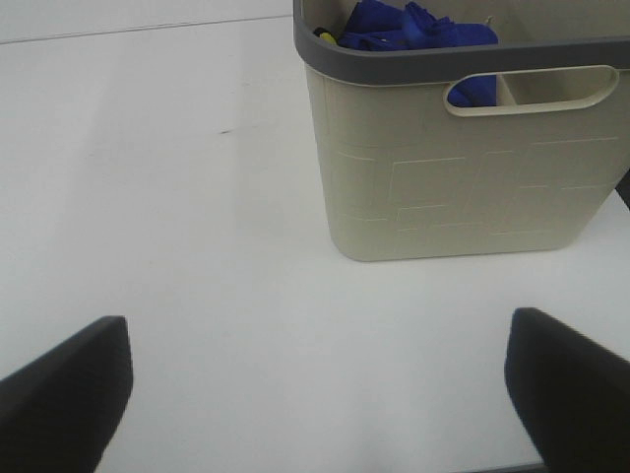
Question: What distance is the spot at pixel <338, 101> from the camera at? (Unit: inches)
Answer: Somewhere near 11.4 inches.

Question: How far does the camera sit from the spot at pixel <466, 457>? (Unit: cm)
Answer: Looks like 33.1 centimetres.

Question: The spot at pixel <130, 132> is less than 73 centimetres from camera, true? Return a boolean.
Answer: True

